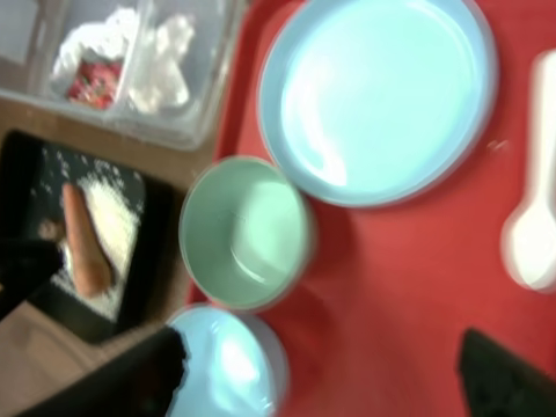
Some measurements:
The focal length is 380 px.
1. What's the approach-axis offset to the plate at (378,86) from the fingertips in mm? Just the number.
247
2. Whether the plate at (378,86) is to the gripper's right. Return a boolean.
True
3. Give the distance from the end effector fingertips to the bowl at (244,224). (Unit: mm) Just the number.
262
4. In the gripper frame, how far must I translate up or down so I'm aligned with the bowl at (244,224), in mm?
down 87
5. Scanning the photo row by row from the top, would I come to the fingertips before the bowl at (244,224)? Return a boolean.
False
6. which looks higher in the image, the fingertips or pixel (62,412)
The fingertips
